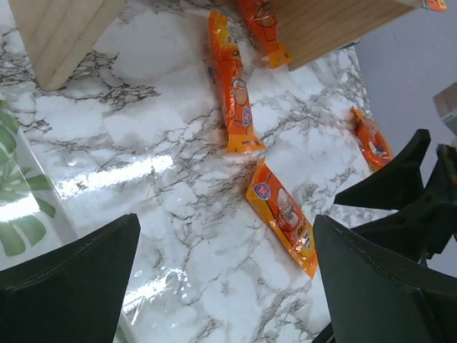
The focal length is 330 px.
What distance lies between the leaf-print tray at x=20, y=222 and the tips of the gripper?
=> 19.4 centimetres
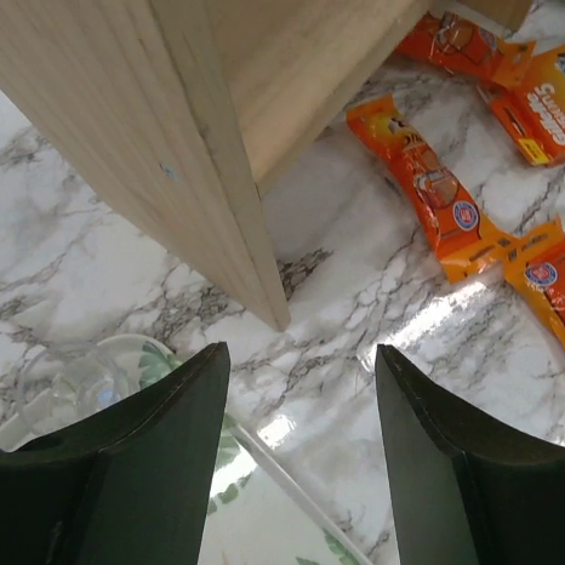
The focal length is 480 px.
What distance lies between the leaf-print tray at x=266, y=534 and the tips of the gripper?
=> 24.4 centimetres
